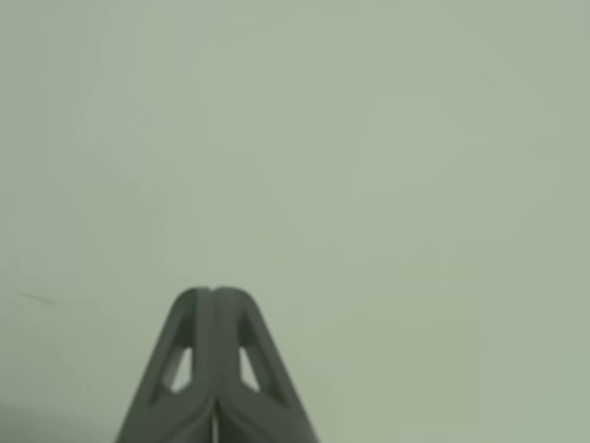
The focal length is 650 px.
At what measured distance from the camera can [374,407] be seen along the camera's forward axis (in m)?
0.71

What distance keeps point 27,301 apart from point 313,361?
0.31 metres

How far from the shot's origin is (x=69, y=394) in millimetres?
723

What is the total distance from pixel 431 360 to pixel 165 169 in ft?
1.09

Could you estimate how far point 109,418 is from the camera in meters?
0.74

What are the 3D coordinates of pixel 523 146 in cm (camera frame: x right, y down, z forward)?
(18.6, -6.1, 55.2)

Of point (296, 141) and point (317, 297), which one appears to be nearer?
point (296, 141)

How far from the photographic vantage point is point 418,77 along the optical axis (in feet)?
1.73

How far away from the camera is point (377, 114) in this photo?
54.4 centimetres

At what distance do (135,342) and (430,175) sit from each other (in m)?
0.35

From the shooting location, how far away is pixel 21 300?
65.4cm

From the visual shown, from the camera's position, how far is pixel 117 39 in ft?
1.68

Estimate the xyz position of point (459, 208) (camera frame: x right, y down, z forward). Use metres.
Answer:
(0.144, -0.011, 0.586)

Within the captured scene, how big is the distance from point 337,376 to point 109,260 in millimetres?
267

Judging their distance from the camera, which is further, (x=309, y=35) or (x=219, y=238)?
(x=219, y=238)

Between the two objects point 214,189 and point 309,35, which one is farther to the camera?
point 214,189

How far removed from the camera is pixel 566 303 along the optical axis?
631 millimetres

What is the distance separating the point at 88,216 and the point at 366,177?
261 millimetres

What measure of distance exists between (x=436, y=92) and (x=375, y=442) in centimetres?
41.1

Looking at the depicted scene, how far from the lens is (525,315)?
0.64m

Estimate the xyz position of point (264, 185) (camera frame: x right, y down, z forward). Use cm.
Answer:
(-2.6, -3.2, 57.8)
